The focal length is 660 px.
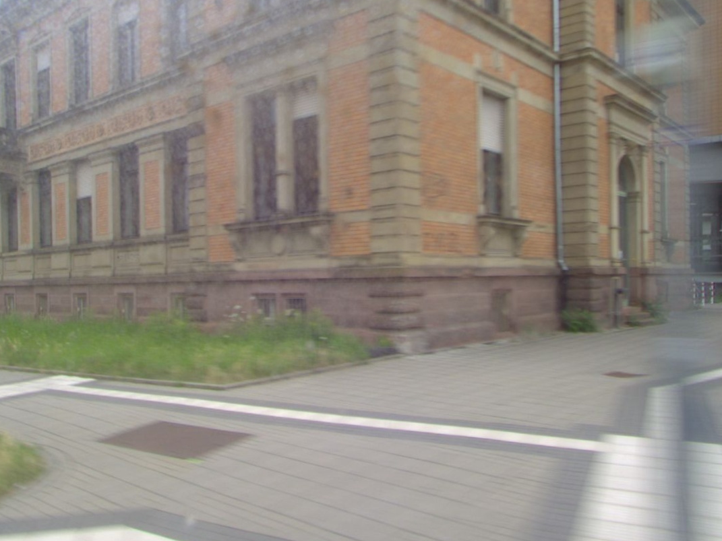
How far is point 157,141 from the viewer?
17502 millimetres

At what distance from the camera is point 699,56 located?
8.98 ft

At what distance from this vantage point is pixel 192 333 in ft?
39.9

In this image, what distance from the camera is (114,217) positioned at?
19.0m

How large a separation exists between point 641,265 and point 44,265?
19.0 m

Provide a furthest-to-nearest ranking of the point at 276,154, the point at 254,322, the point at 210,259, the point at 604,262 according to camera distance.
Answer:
the point at 604,262 > the point at 276,154 > the point at 210,259 > the point at 254,322

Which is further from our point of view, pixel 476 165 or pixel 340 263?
pixel 476 165

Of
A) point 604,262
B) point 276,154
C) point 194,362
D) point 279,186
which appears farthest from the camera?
point 604,262

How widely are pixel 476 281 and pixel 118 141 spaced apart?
11277mm

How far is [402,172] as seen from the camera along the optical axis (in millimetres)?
11853

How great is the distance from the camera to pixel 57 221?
2106 centimetres

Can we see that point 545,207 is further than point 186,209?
No

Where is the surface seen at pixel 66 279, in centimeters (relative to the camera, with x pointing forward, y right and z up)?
(2035, -945, -28)

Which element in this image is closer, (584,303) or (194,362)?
(194,362)

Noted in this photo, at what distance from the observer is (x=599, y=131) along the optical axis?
689 inches

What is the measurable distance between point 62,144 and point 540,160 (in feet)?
48.3

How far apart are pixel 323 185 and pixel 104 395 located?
626 centimetres

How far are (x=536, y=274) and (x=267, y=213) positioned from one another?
6354 millimetres

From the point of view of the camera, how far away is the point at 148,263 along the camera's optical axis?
58.0 feet

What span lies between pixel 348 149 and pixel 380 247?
1.97m

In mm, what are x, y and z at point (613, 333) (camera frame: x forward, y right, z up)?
(15979, 5774, -1406)

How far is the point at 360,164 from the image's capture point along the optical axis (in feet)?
40.5

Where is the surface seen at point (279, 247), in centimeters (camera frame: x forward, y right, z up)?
(1352, -169, 45)
